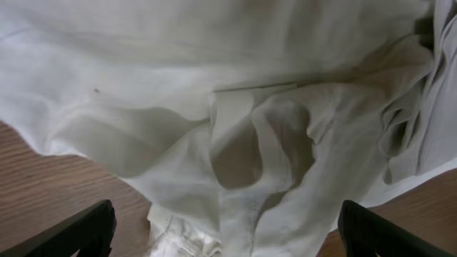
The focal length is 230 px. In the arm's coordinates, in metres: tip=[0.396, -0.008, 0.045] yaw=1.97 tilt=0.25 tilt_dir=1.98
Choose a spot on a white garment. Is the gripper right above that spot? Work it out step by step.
White garment: pixel (137, 77)
Where the gripper would land: (217, 181)
Error right in the picture ≈ -0.033 m
Error up in the picture ≈ 0.045 m
Picture right, in the arm's axes = (cos(yaw), sin(yaw)) = (cos(1.97), sin(1.97)) = (-0.389, 0.921)
Picture up, in the arm's axes = (-sin(yaw), cos(yaw)) = (-0.921, -0.389)
Move = error right × picture right + error up × picture up = -0.033 × (-0.389, 0.921) + 0.045 × (-0.921, -0.389) = (-0.029, -0.048) m
Goal = tip + move = (0.396, -0.008) + (-0.029, -0.048) = (0.367, -0.056) m
Length of the move = √((-0.029)² + (-0.048)²) = 0.056 m
Lined up (within 0.02 m)? 0.056 ≥ 0.02, so no
